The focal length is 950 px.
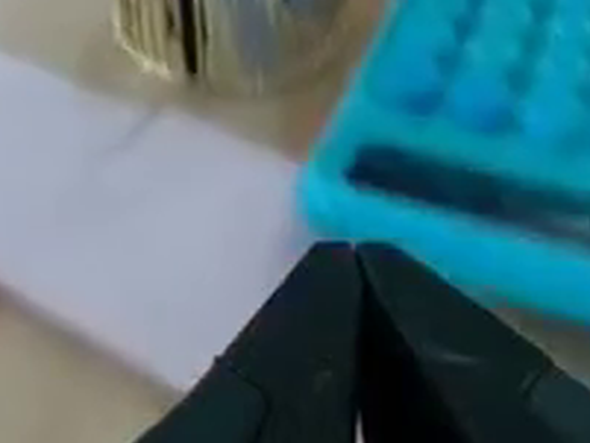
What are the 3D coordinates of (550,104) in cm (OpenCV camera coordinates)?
(6.7, -3.1, 24.9)

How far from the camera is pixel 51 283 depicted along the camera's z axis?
8.92 inches

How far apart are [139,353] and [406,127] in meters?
0.090

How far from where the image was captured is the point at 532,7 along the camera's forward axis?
28.4cm

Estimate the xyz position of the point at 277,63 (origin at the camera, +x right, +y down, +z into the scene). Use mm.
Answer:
(-6, -50, 296)

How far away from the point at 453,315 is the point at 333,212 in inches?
5.40

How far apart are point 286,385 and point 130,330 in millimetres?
151

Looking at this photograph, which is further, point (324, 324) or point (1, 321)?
point (1, 321)

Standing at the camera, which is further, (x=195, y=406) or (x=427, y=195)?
(x=427, y=195)

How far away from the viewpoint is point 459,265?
216 mm

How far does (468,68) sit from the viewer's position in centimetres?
26.1

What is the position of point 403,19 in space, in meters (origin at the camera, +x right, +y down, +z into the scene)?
(0.032, -0.060, 0.277)

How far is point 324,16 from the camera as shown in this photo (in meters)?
0.301

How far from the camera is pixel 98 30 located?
1.042 feet

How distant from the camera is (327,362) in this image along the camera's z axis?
0.247 feet

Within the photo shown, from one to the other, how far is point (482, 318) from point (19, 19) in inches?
10.73

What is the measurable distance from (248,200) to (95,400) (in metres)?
0.066

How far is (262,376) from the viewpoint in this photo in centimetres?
7.2

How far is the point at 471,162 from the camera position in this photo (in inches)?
9.38

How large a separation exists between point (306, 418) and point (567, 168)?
189 mm
